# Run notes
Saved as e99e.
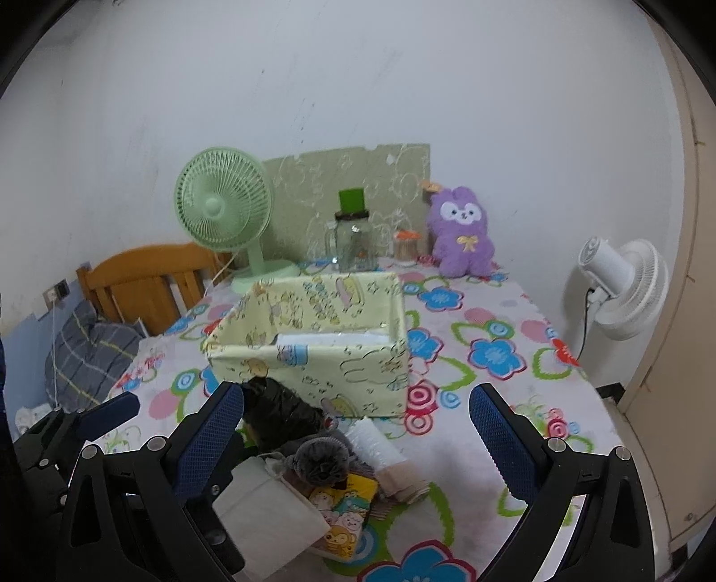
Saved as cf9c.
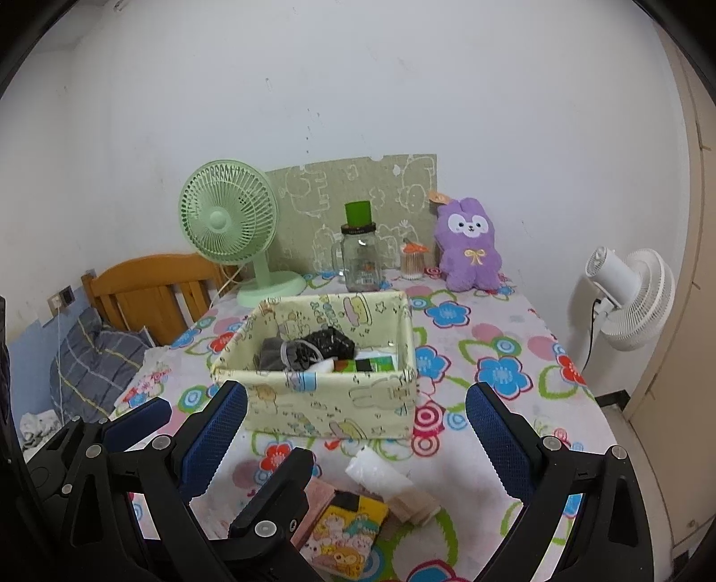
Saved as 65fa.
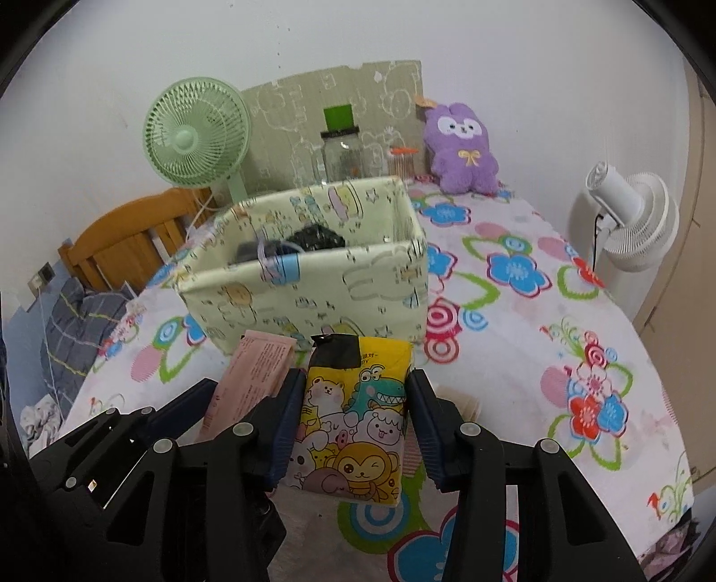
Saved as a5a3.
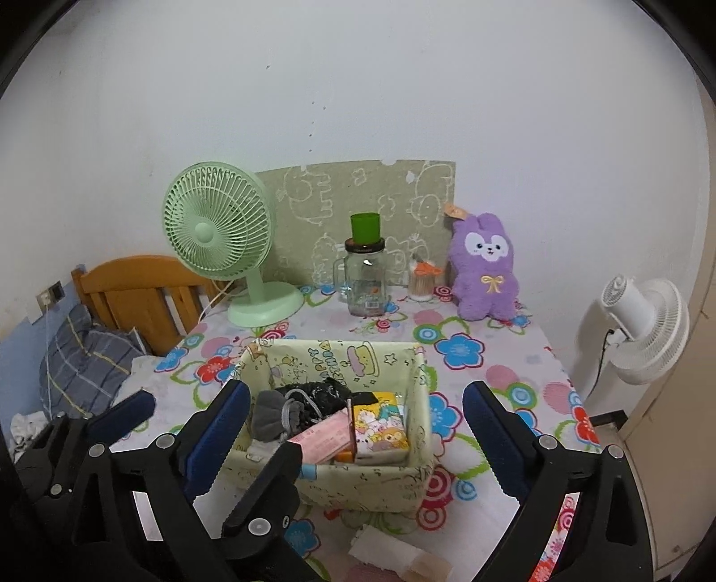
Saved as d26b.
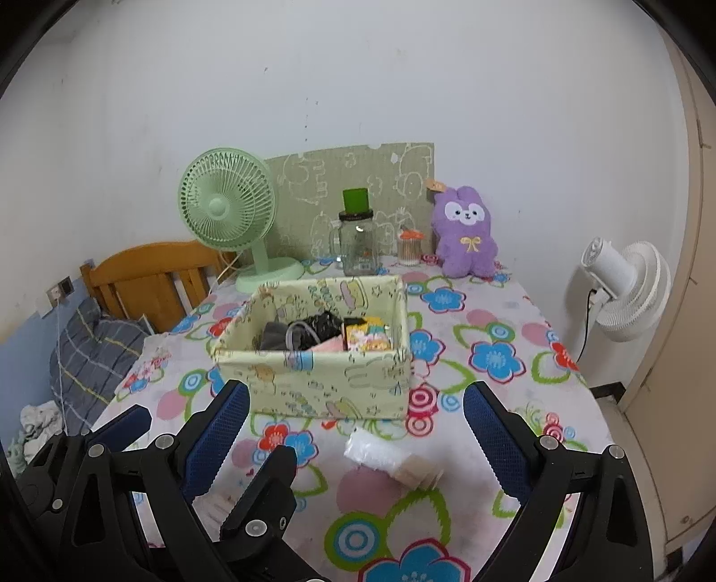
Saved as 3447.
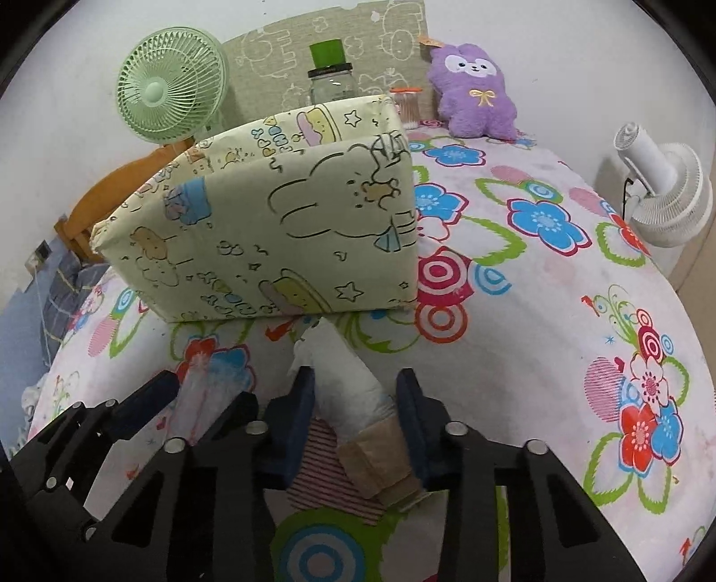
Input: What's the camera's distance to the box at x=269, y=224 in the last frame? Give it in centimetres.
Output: The distance between the camera and the box at x=269, y=224 in the last frame comes out to 10.9 centimetres.
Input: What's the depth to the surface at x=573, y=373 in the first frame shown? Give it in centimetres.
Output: The image puts the surface at x=573, y=373 in the first frame shown at a depth of 26.7 centimetres.
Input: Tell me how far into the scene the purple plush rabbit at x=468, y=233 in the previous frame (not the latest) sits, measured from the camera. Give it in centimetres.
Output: The purple plush rabbit at x=468, y=233 in the previous frame (not the latest) is at a depth of 52.2 centimetres.
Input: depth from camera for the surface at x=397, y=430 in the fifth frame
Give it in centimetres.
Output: The distance between the camera and the surface at x=397, y=430 in the fifth frame comes out to 26.4 centimetres.
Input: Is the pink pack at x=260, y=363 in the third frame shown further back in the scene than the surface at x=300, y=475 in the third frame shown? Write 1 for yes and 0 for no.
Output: 1
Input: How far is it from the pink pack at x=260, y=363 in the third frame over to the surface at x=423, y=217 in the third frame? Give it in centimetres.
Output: From the pink pack at x=260, y=363 in the third frame to the surface at x=423, y=217 in the third frame it is 34.6 centimetres.
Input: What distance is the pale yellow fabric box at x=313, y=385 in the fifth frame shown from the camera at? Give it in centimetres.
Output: By my estimate, the pale yellow fabric box at x=313, y=385 in the fifth frame shown is 25.2 centimetres from the camera.
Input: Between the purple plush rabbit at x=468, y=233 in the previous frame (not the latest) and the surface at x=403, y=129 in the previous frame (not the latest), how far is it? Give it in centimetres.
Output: Measured point to point, the surface at x=403, y=129 in the previous frame (not the latest) and the purple plush rabbit at x=468, y=233 in the previous frame (not the latest) are 28.8 centimetres apart.
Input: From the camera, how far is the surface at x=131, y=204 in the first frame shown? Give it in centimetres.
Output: Relative to the camera, the surface at x=131, y=204 in the first frame shown sits at a depth of 66.8 centimetres.
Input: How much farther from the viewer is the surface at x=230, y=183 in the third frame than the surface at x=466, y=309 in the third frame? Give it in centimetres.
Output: The camera's distance to the surface at x=230, y=183 in the third frame is greater than its distance to the surface at x=466, y=309 in the third frame by 24.3 centimetres.
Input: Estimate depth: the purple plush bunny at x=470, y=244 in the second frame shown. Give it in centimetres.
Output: From where the picture was taken, the purple plush bunny at x=470, y=244 in the second frame shown is about 51.7 centimetres away.
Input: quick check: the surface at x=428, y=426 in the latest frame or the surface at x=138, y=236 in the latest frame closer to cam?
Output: Depth-wise, of the surface at x=428, y=426 in the latest frame and the surface at x=138, y=236 in the latest frame, the nearer is the surface at x=428, y=426 in the latest frame.
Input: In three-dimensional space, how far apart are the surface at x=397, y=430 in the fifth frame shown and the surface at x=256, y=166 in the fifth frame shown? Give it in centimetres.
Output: A string stretched from the surface at x=397, y=430 in the fifth frame shown to the surface at x=256, y=166 in the fifth frame shown would measure 47.2 centimetres.
